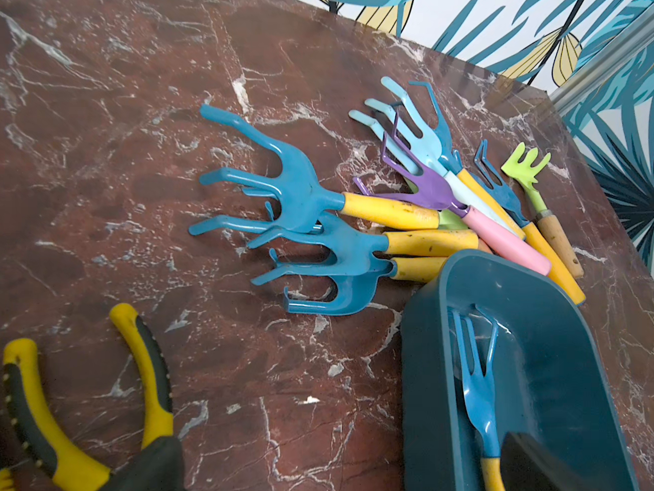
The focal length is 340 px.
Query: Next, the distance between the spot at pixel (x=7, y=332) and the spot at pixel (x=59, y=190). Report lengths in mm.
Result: The spot at pixel (x=59, y=190) lies at a distance from the spot at pixel (x=7, y=332) of about 81 mm.
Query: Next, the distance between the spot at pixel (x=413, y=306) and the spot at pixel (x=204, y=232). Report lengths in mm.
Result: The spot at pixel (x=204, y=232) lies at a distance from the spot at pixel (x=413, y=306) of about 161 mm.
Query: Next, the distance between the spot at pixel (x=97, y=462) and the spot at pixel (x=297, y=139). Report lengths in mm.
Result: The spot at pixel (x=297, y=139) lies at a distance from the spot at pixel (x=97, y=462) of about 255 mm.
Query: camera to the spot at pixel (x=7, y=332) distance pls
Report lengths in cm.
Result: Along the camera's viewing axis, the spot at pixel (x=7, y=332) is 17.2 cm out.
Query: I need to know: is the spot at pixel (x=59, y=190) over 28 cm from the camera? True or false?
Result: False.
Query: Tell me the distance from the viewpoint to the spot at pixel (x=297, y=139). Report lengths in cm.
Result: The distance from the camera to the spot at pixel (x=297, y=139) is 31.5 cm.
